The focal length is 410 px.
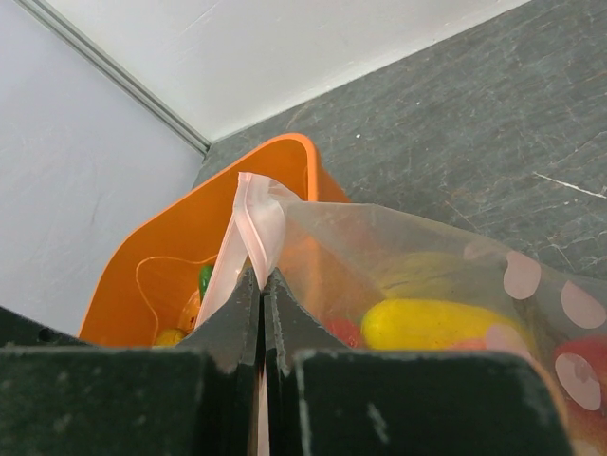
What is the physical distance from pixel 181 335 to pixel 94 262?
368mm

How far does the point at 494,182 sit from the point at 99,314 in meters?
0.510

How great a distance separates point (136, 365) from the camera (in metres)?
0.032

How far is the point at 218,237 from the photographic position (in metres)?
0.575

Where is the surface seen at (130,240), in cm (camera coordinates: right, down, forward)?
(-25.0, 1.9, 57.1)

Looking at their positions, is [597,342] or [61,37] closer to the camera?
[597,342]

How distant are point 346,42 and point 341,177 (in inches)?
10.39

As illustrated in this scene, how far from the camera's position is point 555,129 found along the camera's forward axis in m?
0.441

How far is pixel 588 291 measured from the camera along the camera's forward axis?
1.122ft

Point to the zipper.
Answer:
(251, 223)

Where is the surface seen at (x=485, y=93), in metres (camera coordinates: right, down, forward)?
(0.224, -0.166, 0.528)

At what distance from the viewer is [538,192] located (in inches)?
16.34

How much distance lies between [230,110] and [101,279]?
527 mm

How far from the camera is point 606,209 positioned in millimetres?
370

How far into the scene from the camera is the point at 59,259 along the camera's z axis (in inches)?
30.26

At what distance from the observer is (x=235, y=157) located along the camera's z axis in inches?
34.69

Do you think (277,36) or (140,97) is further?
(140,97)

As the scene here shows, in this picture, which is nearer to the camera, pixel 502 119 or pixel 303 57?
pixel 502 119
